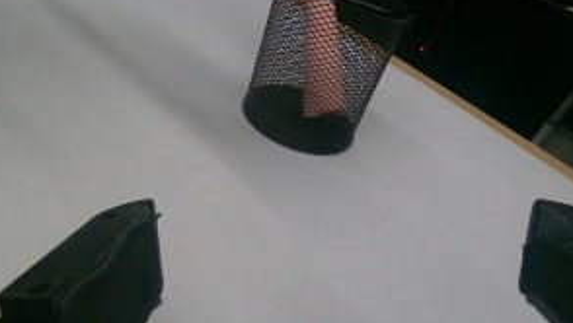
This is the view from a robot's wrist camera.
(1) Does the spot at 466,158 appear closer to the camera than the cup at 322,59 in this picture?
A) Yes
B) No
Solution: B)
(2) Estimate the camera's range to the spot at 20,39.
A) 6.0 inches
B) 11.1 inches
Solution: B)
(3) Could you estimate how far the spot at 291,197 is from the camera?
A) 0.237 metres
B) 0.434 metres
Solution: A)
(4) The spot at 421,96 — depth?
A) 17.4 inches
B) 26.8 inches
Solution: A)
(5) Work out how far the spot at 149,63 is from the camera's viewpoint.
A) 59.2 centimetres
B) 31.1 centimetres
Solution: B)
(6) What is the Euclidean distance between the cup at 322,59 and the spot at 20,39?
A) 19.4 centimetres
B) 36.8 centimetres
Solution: A)
